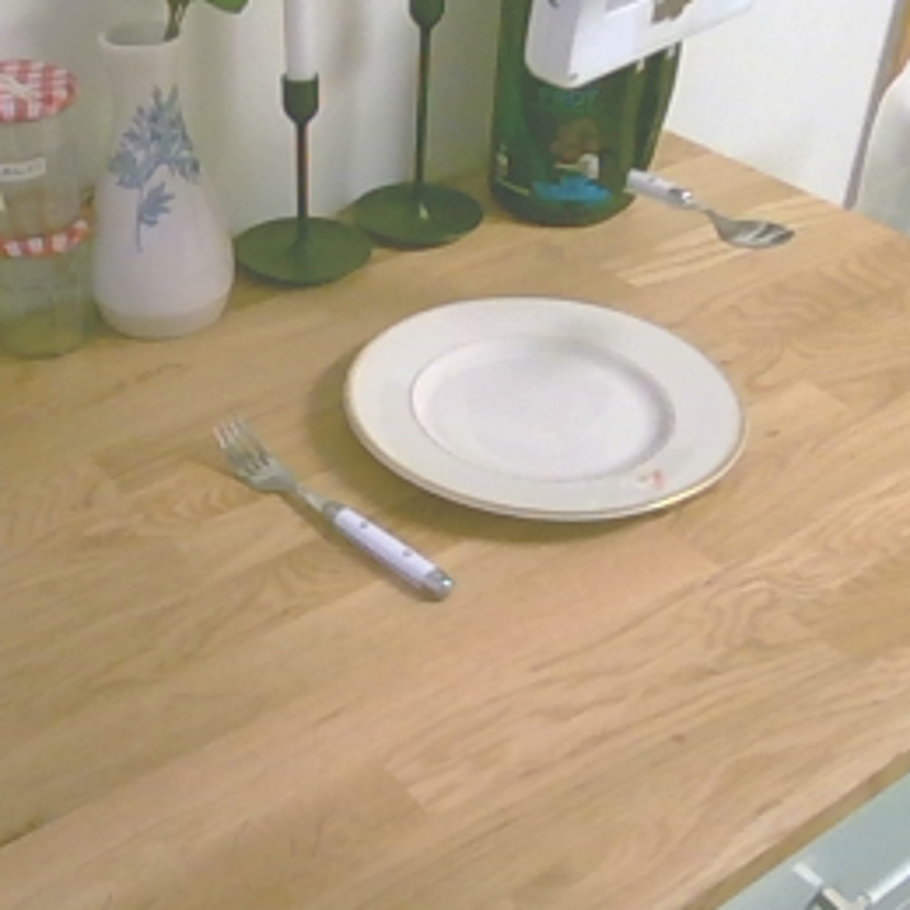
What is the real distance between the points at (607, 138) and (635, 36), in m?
0.082
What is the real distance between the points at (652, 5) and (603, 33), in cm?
4.5
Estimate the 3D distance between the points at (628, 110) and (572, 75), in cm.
8.4
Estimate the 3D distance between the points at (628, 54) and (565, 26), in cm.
6.9
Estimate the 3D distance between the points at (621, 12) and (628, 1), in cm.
0.9
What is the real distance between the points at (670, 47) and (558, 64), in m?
0.119
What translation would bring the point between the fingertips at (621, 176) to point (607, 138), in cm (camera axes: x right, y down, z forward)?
-1.6, -1.9, -2.7
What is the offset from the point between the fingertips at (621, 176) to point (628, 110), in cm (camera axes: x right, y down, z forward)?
-0.9, -3.0, -5.2
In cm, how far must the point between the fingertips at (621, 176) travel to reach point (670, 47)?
9.0
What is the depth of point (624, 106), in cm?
86.1
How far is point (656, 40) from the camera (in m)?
0.835
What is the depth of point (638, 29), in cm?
81.8
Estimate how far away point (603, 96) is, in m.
0.869
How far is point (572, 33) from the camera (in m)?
0.778
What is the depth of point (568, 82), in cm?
79.8
